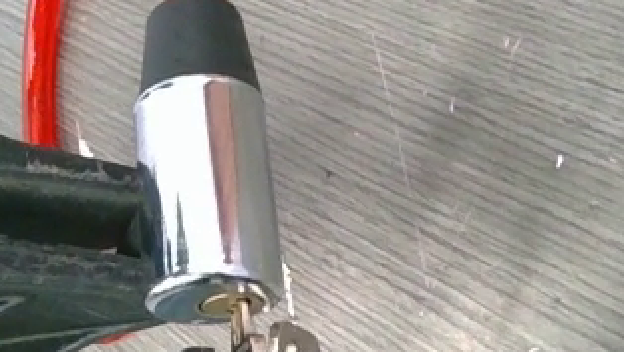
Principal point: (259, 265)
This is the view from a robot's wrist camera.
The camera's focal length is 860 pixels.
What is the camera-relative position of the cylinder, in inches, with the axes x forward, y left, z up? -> (5.9, 0.4, 0.8)
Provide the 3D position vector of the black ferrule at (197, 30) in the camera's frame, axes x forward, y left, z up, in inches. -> (6.2, 0.4, 1.7)
